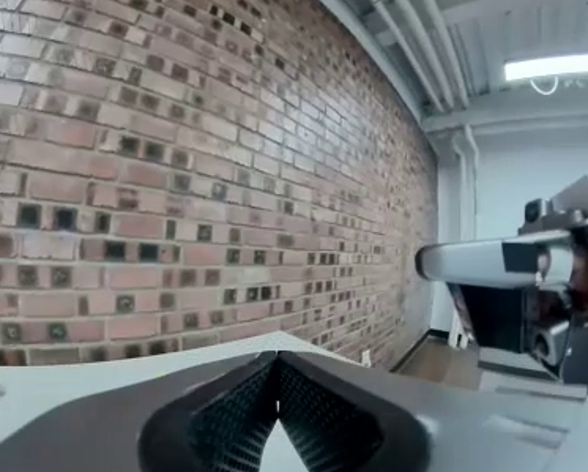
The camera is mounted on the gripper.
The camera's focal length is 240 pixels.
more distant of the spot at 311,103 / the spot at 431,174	The spot at 431,174
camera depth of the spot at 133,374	36 cm
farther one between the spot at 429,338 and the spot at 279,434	The spot at 429,338
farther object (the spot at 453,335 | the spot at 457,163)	The spot at 457,163
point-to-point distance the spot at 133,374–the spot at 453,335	301 cm
